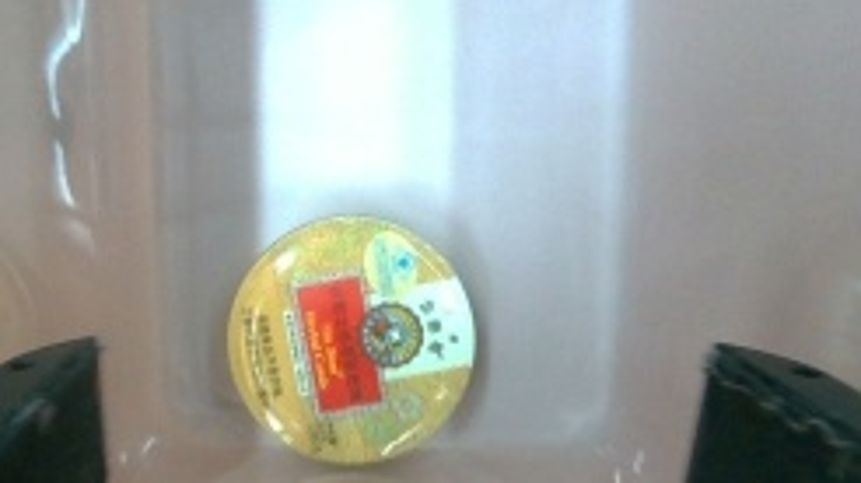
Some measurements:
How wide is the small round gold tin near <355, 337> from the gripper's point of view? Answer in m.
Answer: 0.067 m
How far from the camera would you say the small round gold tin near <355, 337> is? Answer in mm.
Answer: 210 mm
